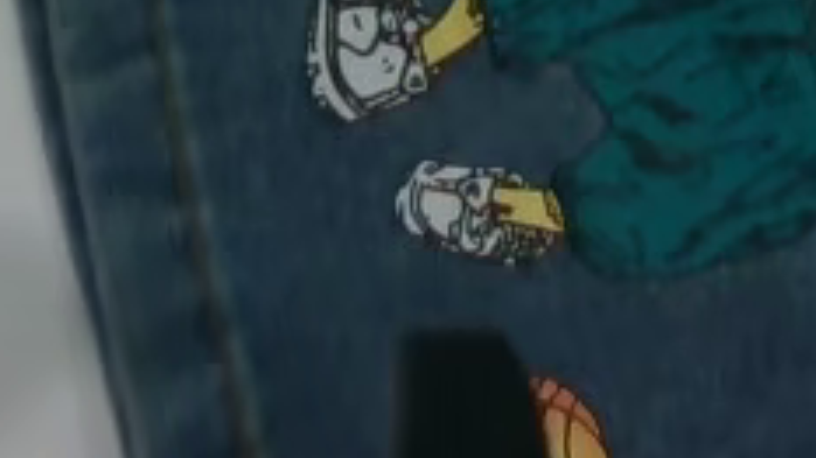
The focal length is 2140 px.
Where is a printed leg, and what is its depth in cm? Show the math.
Location: (457, 208)
Endpoints: (404, 189), (565, 238)
Apparent size = √((565 - 404)² + (238 - 189)²) = 168 px
Physical size ≈ 2.4 cm
Distance = focal length × physical size / apparent size = 2140 × 2.4 / 168 = 30.6 cm
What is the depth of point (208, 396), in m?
0.29
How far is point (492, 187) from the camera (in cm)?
29.8
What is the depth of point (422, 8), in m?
0.30
